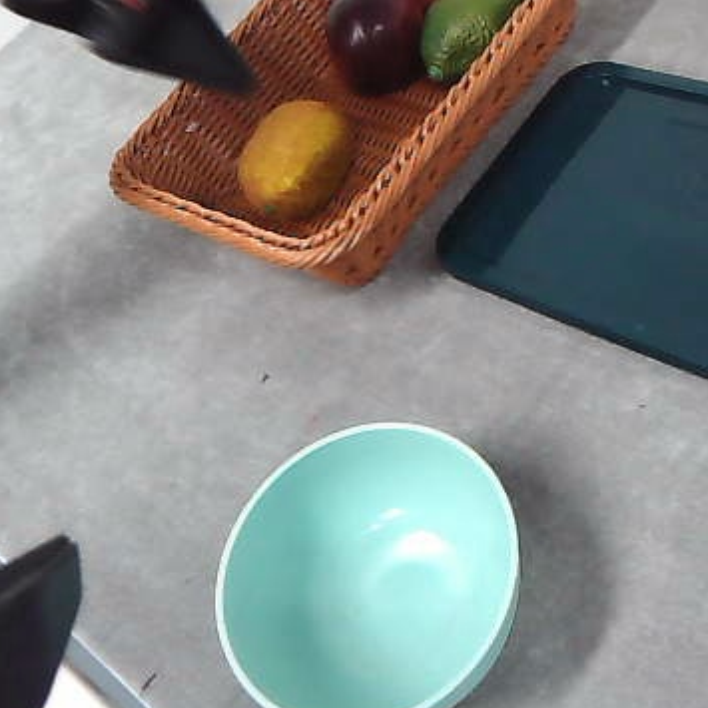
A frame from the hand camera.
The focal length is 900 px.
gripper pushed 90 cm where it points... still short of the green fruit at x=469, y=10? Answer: No
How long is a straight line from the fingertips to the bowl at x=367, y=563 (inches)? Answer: Approx. 11 in
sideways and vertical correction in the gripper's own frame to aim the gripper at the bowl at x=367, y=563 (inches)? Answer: Left by 1 in, down by 6 in
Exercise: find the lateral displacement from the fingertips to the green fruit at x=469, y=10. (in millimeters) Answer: Right by 34 mm
